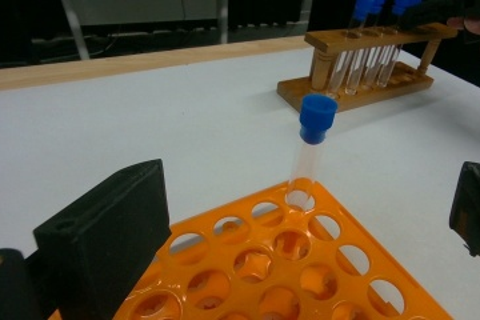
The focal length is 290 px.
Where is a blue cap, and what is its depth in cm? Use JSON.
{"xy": [319, 107], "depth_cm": 12.9}
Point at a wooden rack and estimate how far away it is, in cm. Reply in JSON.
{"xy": [410, 80], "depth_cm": 41.9}
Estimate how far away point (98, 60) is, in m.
0.405
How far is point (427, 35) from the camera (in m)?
0.357
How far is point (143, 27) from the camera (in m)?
1.941
